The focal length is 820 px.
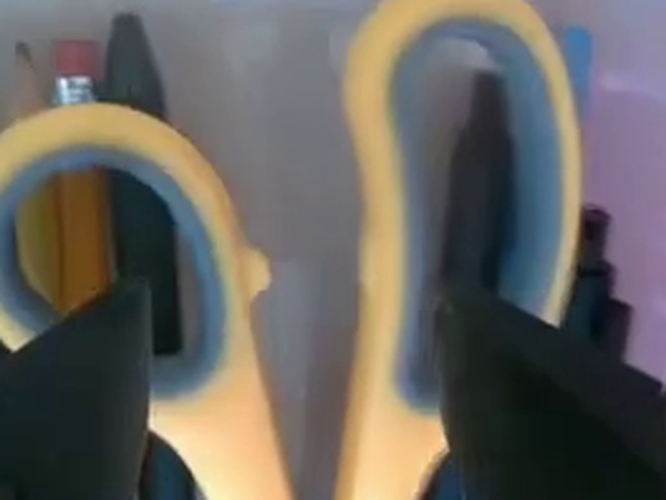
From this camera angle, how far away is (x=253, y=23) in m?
0.129

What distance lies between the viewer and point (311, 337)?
0.146 m

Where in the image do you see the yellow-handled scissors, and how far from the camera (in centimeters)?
[245, 364], 12.2 centimeters

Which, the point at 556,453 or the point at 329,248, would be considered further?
the point at 329,248

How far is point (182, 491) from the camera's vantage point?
135 mm

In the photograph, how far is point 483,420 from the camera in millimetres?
91

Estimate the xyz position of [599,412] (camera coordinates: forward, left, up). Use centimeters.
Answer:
(7.2, -2.1, -1.3)

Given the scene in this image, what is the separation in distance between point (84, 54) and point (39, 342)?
0.058 m

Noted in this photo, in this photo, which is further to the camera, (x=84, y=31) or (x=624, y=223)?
(x=624, y=223)

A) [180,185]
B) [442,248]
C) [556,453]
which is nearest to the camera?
[556,453]

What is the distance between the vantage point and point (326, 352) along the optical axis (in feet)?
0.484

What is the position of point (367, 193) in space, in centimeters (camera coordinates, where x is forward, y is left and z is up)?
(12.5, -0.5, 0.9)

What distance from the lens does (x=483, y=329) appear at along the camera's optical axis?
9.0 cm

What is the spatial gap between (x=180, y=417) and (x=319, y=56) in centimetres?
6.1

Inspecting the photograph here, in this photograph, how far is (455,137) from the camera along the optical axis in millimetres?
137

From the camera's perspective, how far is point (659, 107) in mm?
153

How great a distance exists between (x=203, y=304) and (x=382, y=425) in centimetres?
3.5

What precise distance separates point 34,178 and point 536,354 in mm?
70
